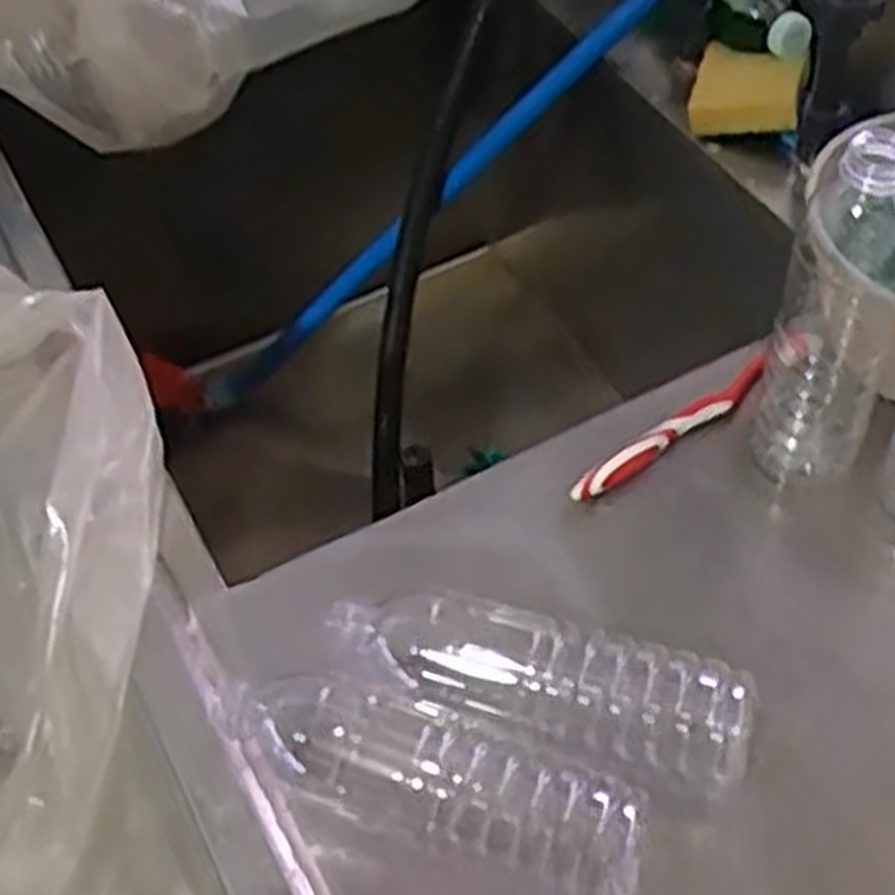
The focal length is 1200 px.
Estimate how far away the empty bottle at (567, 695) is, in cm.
57.4
